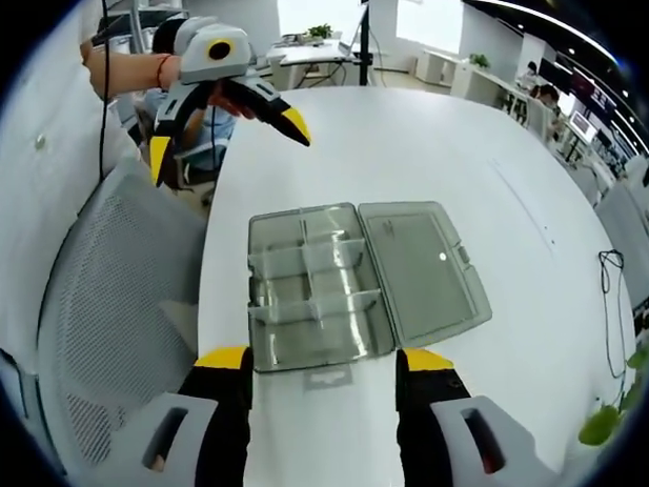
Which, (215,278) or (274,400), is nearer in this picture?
(274,400)

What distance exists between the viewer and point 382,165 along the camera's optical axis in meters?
0.356

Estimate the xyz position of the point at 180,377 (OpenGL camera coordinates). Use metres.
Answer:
(-0.155, -0.142, -0.170)

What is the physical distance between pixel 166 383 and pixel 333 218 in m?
0.263

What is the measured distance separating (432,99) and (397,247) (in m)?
0.721

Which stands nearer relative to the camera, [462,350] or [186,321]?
[462,350]

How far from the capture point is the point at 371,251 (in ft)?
0.702

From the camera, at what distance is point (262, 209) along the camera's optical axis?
30.4 cm

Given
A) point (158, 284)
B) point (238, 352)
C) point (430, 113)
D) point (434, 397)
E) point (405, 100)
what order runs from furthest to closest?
point (405, 100) → point (430, 113) → point (158, 284) → point (238, 352) → point (434, 397)

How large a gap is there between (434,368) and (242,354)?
0.283ft

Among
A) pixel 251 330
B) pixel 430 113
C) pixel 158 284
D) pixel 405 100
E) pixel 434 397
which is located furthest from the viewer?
pixel 405 100

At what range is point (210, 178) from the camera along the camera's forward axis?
0.953 meters

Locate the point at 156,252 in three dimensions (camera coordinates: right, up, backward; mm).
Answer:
(-202, -9, -211)

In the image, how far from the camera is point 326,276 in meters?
0.243

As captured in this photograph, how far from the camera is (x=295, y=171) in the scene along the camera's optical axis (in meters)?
0.350

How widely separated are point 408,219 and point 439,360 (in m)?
0.197

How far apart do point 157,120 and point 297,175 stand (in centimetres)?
23.4

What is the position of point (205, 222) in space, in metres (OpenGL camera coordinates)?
(-0.177, 0.033, -0.299)

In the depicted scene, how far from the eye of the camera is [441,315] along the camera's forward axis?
0.616ft

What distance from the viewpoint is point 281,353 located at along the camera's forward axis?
195mm

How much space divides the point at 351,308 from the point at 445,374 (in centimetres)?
14.5

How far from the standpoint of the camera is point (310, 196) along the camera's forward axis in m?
0.315

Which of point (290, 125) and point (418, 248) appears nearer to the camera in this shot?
point (290, 125)
